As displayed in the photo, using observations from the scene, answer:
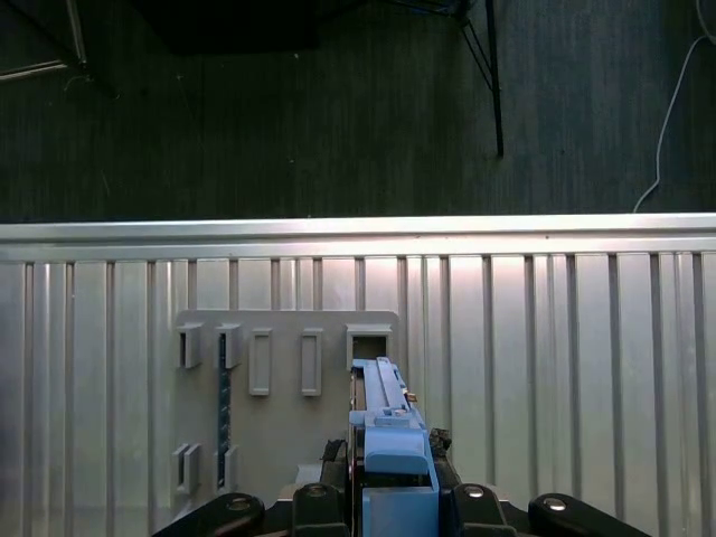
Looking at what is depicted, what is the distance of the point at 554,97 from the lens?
1.261 meters

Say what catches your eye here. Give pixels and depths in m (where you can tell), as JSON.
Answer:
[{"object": "disk", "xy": [382, 403]}, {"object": "grey fixture plate", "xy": [286, 324], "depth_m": 0.407}]

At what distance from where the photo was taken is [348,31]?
126.7 centimetres

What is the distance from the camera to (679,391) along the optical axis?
0.408m

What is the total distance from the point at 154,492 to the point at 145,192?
3.377ft

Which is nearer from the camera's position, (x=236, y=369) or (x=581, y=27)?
(x=236, y=369)

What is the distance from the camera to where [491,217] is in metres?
0.417

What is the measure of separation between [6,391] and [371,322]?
0.354m

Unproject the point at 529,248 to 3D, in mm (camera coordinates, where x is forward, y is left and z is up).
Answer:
(416, -162, 23)

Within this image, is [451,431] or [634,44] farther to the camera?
[634,44]

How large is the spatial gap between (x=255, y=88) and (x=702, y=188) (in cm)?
130.4

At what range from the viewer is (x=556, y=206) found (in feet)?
4.078

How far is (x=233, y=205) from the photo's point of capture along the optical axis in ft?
4.076

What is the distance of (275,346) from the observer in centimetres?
40.6

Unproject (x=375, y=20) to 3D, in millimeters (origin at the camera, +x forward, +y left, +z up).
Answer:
(1269, -50, 731)

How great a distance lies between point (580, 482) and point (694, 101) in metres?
1.336

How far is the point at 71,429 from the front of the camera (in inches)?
16.31

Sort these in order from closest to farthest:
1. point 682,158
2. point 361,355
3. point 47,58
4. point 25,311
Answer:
point 361,355 < point 25,311 < point 47,58 < point 682,158
